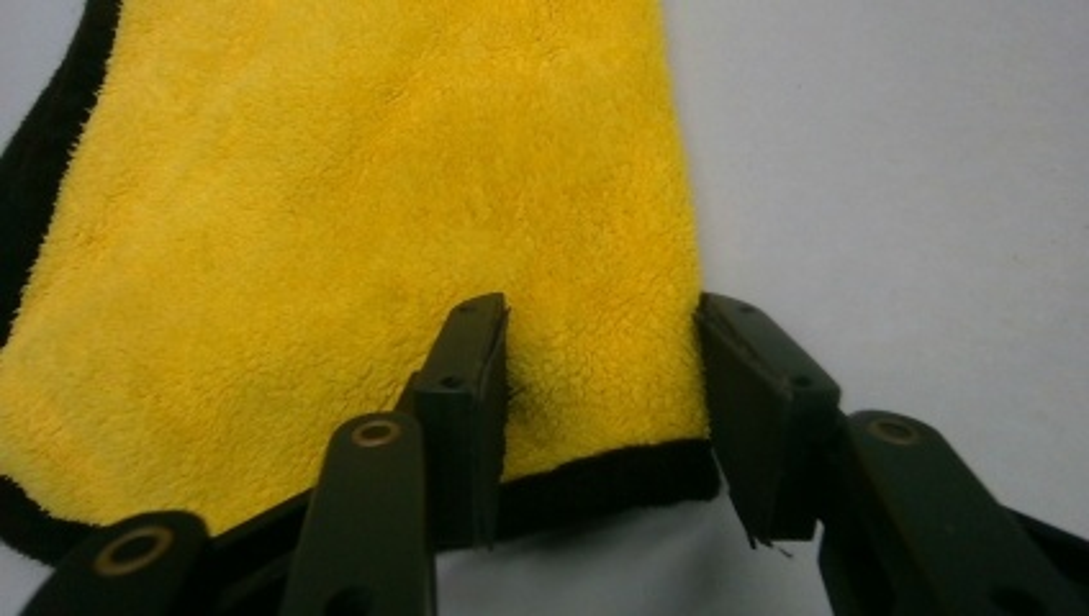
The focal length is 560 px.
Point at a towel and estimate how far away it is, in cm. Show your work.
Pixel: (353, 162)
Edges: (27, 281), (694, 248)
Apparent span = sqrt((694 - 27)**2 + (281 - 248)**2) = 668 px
Physical span ~ 13.7 cm
Depth = focal length * physical span / apparent span = 560 * 13.7 / 668 = 11.5 cm
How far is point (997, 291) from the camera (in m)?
0.121
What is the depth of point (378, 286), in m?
0.111
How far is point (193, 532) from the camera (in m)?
0.055
